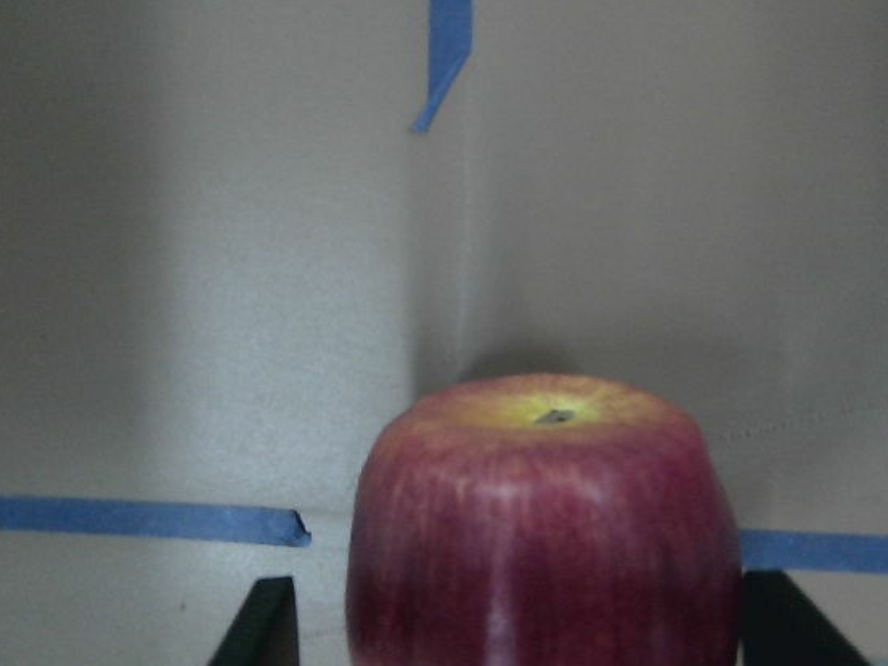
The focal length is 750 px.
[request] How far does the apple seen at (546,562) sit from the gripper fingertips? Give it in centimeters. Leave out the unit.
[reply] 4.3
